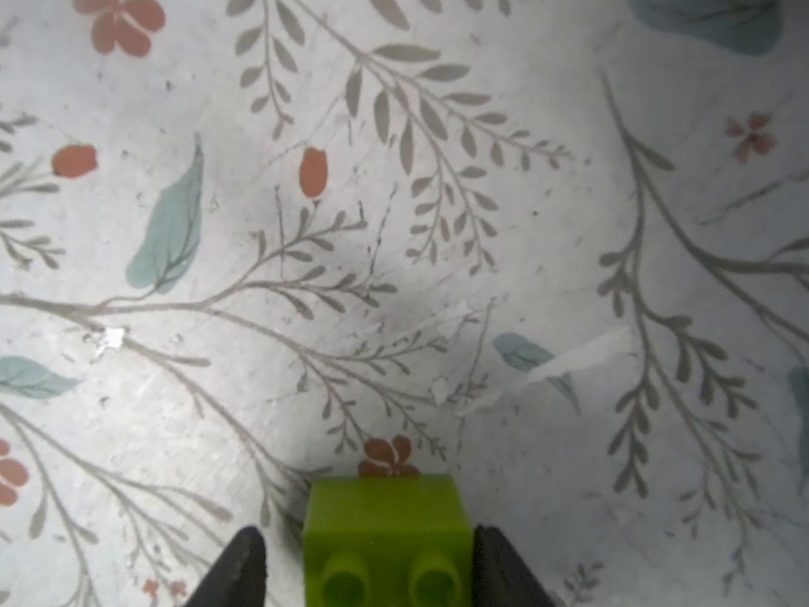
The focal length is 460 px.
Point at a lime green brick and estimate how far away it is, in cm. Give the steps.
Location: (388, 533)
Edge pixels: (305, 592), (470, 589)
Size in the image = √((470 - 305)² + (592 - 589)²) = 165 px
True size ≈ 3.0 cm
Depth = focal length · true size / size in the image = 460 · 3.0 / 165 = 8.4 cm
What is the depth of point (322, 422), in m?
0.103
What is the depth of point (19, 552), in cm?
10.4
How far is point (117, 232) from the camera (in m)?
0.097
